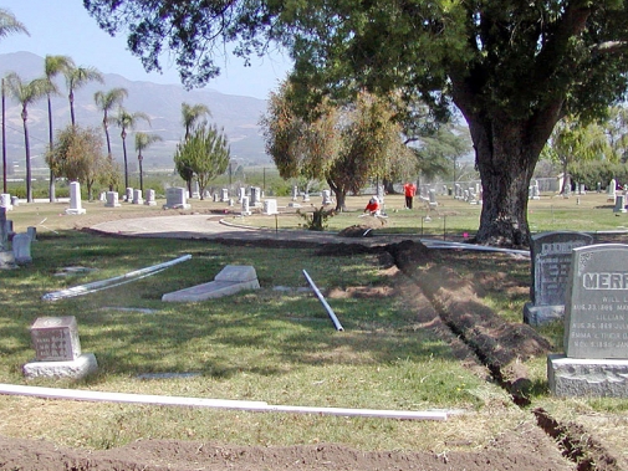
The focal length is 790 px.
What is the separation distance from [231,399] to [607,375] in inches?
120

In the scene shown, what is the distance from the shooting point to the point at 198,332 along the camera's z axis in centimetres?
913

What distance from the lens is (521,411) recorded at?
6176mm

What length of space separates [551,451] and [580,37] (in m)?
13.1

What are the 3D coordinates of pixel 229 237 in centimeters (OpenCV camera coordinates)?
(-254, 7, 2356)

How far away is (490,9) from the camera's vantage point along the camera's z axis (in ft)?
46.8

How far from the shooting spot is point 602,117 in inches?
759

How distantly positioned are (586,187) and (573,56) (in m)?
67.4

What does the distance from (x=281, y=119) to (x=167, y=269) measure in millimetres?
23393

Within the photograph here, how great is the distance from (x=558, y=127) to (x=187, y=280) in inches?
1271

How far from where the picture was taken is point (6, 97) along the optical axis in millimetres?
58761

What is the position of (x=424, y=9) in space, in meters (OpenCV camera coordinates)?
(1.84, -3.76, 13.13)

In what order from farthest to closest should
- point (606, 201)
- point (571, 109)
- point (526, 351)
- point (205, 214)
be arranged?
point (606, 201) → point (205, 214) → point (571, 109) → point (526, 351)

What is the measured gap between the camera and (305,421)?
5.90 meters

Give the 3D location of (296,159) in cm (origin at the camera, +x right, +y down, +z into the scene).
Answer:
(-82, -357, 3695)

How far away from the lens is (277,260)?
1649 centimetres

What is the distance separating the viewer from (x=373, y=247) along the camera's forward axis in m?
18.0

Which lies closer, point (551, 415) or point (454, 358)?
point (551, 415)

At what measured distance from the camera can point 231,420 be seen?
5.95 m

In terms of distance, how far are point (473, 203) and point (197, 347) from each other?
4316 cm

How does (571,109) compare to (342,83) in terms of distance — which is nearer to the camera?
(342,83)

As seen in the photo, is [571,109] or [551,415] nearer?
[551,415]

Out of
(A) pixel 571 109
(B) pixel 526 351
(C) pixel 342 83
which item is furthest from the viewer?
(A) pixel 571 109
